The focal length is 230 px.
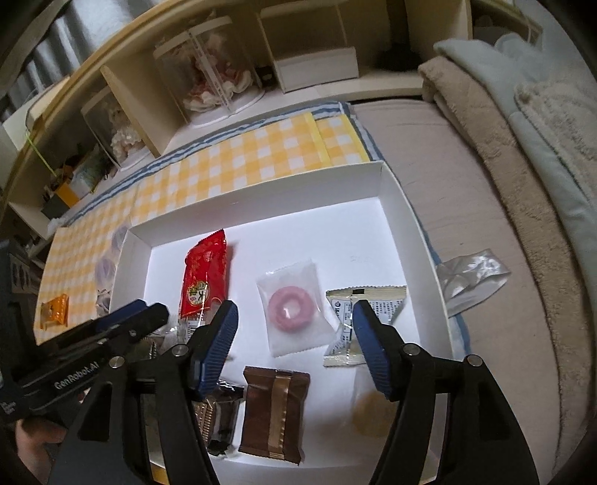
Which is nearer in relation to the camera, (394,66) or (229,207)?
(229,207)

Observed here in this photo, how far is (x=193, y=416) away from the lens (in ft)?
0.15

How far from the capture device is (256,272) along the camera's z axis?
214 millimetres

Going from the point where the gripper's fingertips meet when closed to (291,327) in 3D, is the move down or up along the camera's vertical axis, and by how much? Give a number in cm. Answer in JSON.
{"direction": "down", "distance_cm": 3.1}

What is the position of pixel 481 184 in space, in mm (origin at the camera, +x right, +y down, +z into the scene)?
(248, -80, 221)

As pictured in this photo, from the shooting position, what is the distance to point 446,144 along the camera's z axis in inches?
10.36

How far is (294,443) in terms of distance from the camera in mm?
130

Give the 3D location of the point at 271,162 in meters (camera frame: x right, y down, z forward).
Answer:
(-0.028, -0.103, 0.276)

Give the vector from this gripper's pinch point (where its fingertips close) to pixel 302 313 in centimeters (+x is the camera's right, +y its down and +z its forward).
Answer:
(0.6, 1.9, 5.5)

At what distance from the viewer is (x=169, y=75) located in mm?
329

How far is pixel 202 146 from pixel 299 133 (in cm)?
16.6

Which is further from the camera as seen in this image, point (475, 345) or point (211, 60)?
point (211, 60)

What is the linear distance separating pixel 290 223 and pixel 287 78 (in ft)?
1.07

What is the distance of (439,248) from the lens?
0.20 meters

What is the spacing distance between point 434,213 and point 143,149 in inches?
22.01

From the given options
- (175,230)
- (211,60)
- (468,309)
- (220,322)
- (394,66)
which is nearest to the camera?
(220,322)

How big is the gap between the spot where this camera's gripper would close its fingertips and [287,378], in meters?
0.07

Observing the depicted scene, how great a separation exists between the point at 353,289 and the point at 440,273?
8.8cm

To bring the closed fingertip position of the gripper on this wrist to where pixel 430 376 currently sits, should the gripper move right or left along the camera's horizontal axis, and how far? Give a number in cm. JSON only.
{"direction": "right", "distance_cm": 4.3}

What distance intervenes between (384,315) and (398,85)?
422 mm

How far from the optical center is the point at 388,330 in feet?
0.28

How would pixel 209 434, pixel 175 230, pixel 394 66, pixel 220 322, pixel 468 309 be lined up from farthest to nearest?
pixel 394 66 > pixel 175 230 > pixel 468 309 > pixel 209 434 > pixel 220 322

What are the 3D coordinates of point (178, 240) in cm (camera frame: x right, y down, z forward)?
(-14.1, -0.6, 25.7)

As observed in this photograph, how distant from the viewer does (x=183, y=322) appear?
178mm

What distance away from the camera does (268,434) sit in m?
0.13

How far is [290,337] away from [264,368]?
3.4cm

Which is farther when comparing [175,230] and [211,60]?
[211,60]
